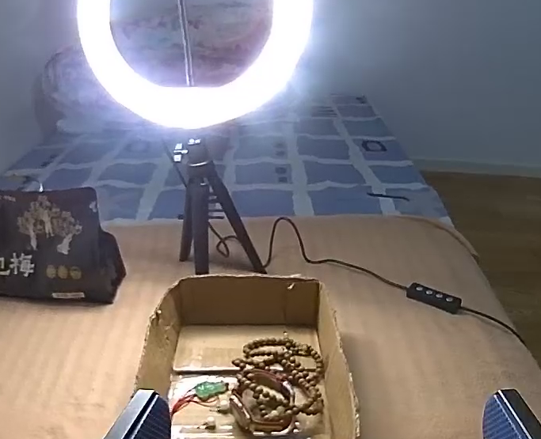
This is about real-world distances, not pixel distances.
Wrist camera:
<question>How far is it from pixel (117, 113) over to pixel (42, 285)?</question>
<answer>32.1 in</answer>
<question>Order pixel (89, 286) and pixel (334, 391) by distance to the camera: which is closest?</question>
<answer>Pixel (334, 391)</answer>
<question>Report the depth value at pixel (197, 127).</question>
<answer>21.2 in</answer>
<question>Tell me the distance from the viewpoint to pixel (117, 113).</question>
<answer>51.1 in</answer>
